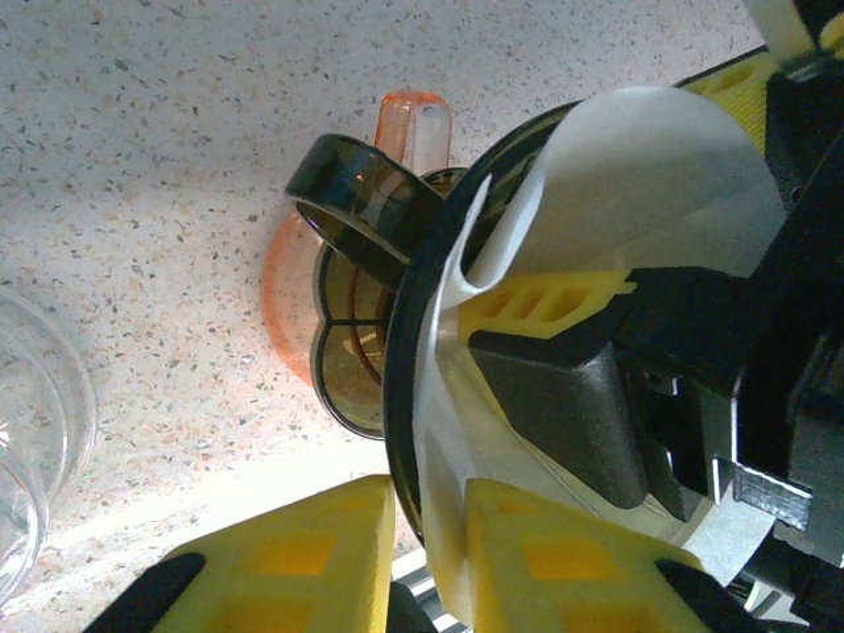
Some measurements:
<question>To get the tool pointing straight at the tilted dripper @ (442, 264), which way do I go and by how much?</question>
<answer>Right 0.2cm; up 4.2cm.</answer>
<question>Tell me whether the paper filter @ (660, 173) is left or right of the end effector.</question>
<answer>Right.</answer>
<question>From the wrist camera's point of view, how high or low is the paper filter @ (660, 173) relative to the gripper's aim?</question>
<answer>Up 5.1cm.</answer>
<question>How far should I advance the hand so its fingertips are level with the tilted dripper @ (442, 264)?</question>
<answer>Approx. 1.1cm.</answer>
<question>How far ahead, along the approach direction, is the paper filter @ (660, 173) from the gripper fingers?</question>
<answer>Approx. 3.9cm.</answer>
